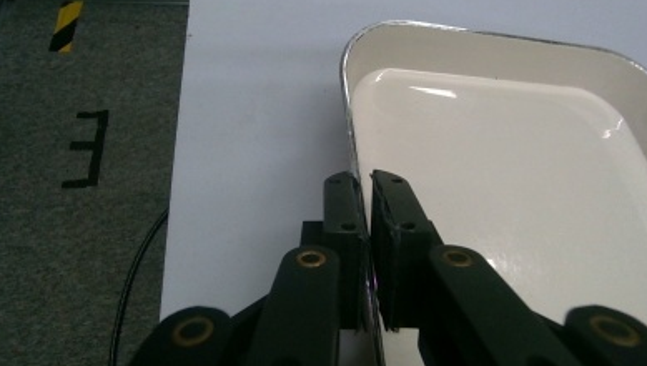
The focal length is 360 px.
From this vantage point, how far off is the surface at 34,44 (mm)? 885 millimetres, roughly.
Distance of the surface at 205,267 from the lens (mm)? The camera is 116 millimetres from the surface at 205,267.
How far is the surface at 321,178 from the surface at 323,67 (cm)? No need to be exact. approx 5 centimetres
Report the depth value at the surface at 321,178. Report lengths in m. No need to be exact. I'd estimate 0.13 metres.
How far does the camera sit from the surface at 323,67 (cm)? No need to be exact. I'd estimate 16 centimetres.
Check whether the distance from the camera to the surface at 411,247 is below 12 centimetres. Yes.
